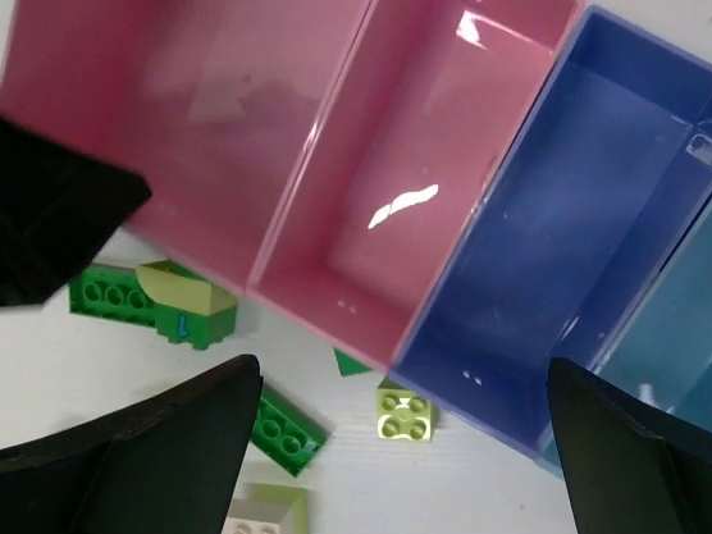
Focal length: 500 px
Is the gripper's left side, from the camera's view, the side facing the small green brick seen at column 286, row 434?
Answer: yes
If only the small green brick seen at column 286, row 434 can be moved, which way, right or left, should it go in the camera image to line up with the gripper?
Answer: right
